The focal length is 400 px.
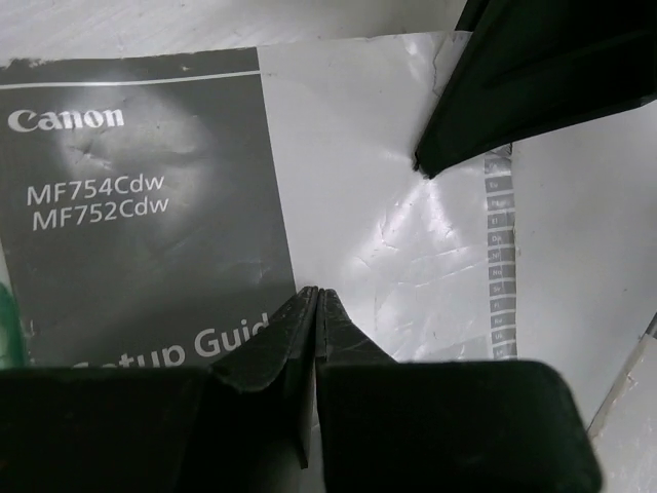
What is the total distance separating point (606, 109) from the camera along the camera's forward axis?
0.14 m

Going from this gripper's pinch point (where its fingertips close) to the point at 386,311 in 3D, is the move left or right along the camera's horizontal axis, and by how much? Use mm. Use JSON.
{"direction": "right", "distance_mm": 30}

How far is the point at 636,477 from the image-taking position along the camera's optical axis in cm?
24.7

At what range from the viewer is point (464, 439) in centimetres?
3.0

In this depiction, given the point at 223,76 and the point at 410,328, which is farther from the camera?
the point at 410,328

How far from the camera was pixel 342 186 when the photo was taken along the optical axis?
0.547 ft

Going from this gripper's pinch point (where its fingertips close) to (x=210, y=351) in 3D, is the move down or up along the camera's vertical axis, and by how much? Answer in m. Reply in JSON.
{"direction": "down", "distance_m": 0.019}

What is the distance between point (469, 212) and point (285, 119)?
9.7cm

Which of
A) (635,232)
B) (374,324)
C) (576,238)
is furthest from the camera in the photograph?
(635,232)

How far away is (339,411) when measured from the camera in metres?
0.03

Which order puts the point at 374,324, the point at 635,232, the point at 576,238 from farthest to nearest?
the point at 635,232
the point at 576,238
the point at 374,324

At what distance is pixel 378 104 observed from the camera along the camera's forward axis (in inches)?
6.94

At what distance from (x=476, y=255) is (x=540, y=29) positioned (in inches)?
3.85

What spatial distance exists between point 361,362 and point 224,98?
114 mm

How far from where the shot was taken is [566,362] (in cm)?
22.5

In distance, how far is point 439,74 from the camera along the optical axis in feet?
0.61

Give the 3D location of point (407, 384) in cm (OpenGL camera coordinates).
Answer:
(0.6, -1.1, -3.2)

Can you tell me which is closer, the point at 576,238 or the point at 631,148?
the point at 576,238

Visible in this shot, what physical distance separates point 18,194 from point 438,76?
6.81 inches

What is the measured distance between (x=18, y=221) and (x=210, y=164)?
0.202 ft

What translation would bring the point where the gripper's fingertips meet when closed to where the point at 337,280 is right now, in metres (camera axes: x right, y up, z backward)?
(0.008, 0.005, -0.015)

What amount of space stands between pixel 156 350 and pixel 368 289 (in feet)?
0.28

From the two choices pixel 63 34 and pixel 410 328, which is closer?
pixel 63 34

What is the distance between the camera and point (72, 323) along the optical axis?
0.12 meters

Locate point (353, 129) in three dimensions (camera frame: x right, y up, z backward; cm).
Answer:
(0.9, 5.2, -17.0)

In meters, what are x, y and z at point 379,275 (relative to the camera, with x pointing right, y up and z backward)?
(0.021, -0.010, -0.173)

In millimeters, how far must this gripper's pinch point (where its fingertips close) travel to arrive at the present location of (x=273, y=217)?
34
